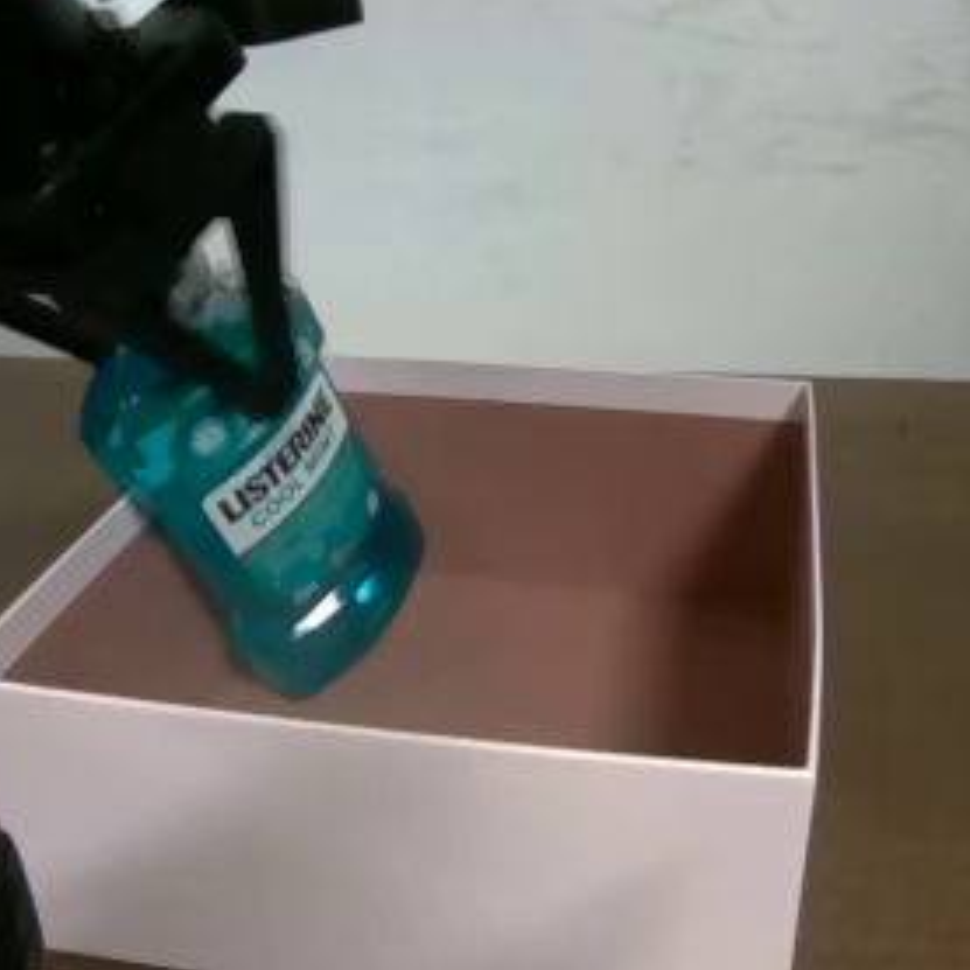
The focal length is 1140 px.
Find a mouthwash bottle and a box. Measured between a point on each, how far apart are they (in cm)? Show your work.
Mouthwash bottle: at (274, 506), depth ≈ 32.6 cm
Box: at (492, 835), depth ≈ 23.8 cm
Gap across the image ≈ 9.6 cm
Depth gap = 32.6 - 23.8 = 8.8 cm
Distance = √(gap across the image² + depth gap²) = √(9.6² + 8.8²) = 13.0 cm
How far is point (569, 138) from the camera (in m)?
0.577
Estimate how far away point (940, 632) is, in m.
0.419
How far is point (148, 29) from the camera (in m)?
0.257
